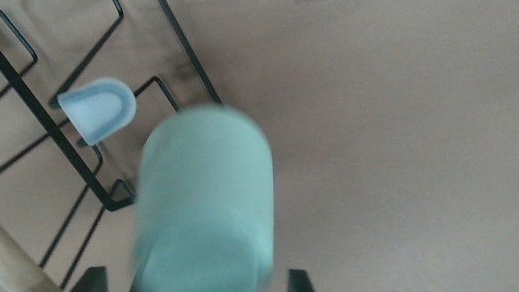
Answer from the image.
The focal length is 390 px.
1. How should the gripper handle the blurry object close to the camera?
Hold it firmly enough that it doesn't slip, but without squeezing hard enough to dent it.
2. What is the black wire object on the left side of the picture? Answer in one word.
Rack
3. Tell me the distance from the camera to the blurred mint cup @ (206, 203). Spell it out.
sixteen centimetres
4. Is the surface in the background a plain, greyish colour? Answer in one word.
Yes
